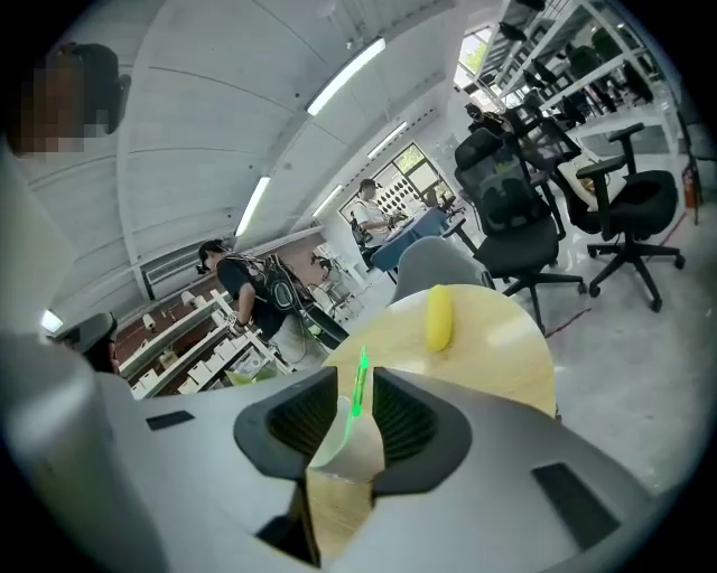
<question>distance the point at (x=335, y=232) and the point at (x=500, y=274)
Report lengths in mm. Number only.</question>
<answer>5671</answer>
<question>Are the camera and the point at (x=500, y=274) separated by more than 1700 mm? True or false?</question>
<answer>False.</answer>
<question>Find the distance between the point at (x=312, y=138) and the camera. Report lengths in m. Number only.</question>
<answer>2.321</answer>
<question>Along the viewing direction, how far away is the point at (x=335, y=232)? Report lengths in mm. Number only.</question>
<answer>5897</answer>
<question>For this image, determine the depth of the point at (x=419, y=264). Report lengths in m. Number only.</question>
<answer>0.764</answer>
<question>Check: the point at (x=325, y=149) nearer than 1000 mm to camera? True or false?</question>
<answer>False.</answer>
